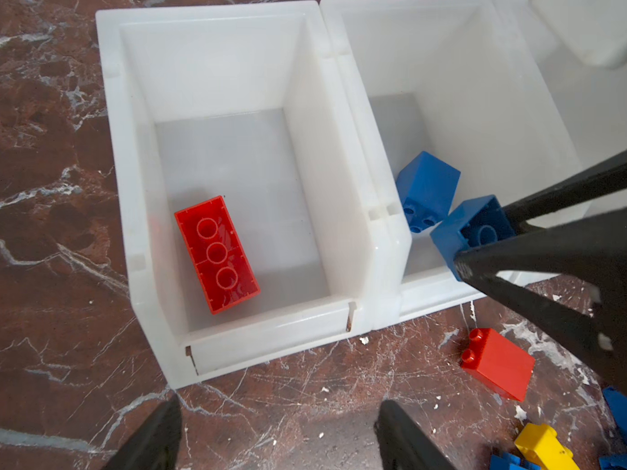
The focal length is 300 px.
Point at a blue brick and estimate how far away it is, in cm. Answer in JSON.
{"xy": [428, 178], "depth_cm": 21.2}
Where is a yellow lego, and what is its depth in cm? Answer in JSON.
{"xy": [536, 442], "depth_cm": 20.5}
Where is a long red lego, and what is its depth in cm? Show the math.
Pixel: (215, 251)
Edge pixels: (197, 204), (237, 304)
Apparent span = √((237 − 197)² + (304 − 204)²) = 108 px
Real span ≈ 6.4 cm
Distance from the camera = focal length × real span / apparent span = 300 × 6.4 / 108 = 17.8 cm
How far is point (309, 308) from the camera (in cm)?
17.1
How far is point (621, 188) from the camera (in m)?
0.120
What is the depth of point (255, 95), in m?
0.222
